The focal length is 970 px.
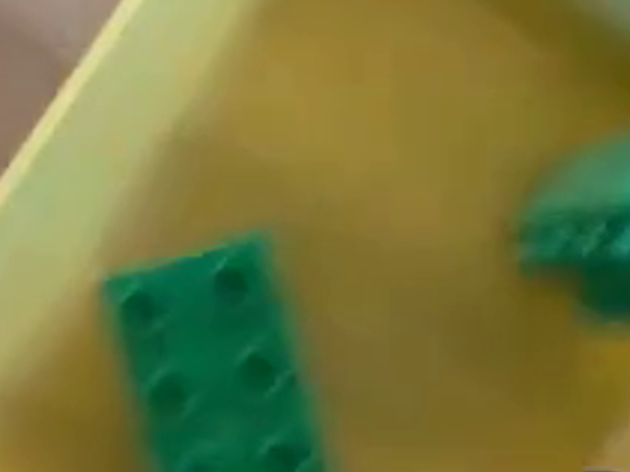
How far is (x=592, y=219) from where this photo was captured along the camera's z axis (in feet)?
0.522

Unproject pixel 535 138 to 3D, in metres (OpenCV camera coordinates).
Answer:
(0.045, -0.019, 0.201)

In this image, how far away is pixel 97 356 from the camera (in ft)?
0.625

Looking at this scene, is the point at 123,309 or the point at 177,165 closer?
the point at 123,309

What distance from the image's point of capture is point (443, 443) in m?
0.197

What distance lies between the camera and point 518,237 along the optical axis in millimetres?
198

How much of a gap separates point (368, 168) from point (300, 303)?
0.030m

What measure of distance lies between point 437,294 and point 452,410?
0.079 feet

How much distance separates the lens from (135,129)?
189 mm

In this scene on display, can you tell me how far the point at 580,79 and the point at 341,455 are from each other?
9.1cm

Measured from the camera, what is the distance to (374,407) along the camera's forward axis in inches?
7.71

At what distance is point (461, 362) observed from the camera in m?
0.198

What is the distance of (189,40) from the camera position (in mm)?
190

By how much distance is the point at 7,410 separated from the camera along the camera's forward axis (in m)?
0.189

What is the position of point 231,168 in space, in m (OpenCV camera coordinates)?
(-0.016, -0.013, 0.194)

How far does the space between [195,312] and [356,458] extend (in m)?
0.052

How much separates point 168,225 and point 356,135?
0.041m

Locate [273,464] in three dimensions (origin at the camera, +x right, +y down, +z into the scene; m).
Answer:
(-0.007, 0.040, 0.166)

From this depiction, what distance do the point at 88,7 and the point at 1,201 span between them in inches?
3.21

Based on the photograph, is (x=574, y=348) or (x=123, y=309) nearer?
(x=123, y=309)

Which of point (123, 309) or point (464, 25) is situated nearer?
point (123, 309)
